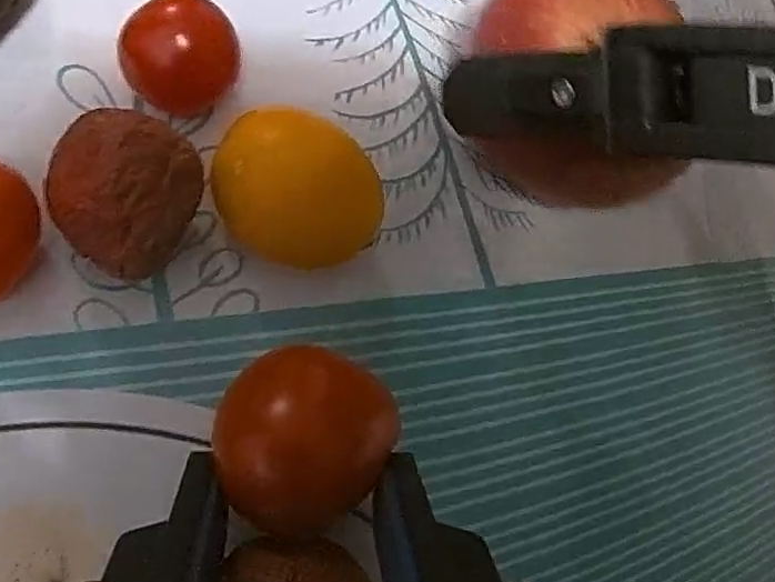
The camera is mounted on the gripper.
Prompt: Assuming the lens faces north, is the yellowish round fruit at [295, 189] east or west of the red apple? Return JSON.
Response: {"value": "west"}

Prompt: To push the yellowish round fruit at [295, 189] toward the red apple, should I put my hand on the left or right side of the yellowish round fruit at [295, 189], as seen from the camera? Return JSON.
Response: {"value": "left"}

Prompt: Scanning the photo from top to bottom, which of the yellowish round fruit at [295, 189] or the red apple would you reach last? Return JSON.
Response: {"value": "the yellowish round fruit"}

